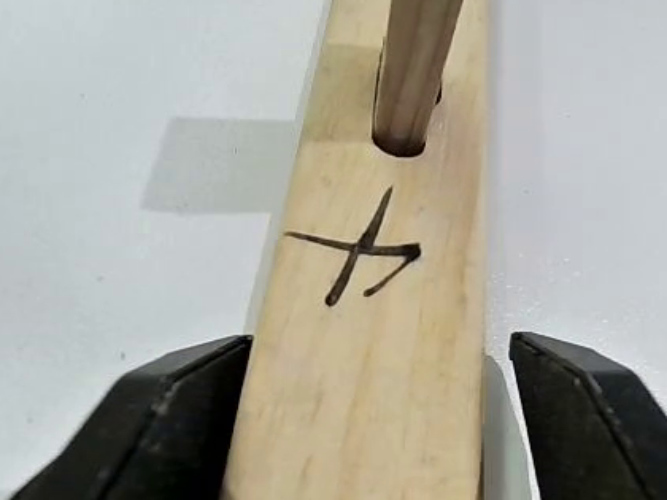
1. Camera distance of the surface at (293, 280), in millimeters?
93 millimeters
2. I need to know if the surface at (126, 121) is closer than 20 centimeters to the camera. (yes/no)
yes
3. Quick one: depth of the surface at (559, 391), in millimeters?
77 millimeters
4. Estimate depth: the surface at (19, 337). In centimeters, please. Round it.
11 centimeters
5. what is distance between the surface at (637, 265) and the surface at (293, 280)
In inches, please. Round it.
4 inches
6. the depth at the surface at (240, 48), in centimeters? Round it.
16 centimeters
